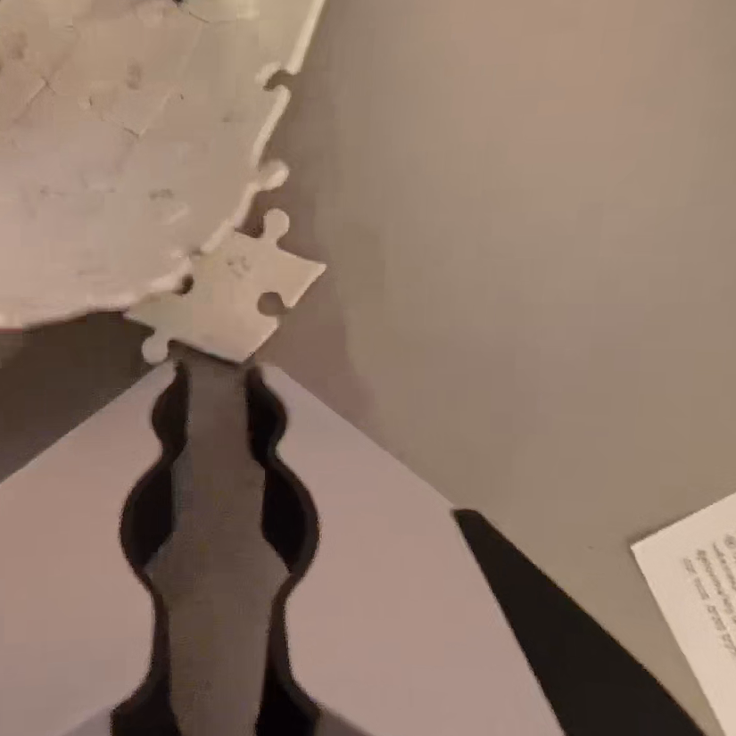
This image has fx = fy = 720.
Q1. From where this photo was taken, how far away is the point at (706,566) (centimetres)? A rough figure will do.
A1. Approximately 17 centimetres

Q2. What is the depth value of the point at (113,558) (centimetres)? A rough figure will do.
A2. Approximately 8 centimetres

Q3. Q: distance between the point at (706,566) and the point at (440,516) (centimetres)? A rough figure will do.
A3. Approximately 9 centimetres

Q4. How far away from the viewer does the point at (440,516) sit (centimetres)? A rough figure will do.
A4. Approximately 10 centimetres

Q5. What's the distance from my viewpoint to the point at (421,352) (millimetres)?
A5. Approximately 161 millimetres

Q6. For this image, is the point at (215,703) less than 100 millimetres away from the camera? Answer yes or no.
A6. No

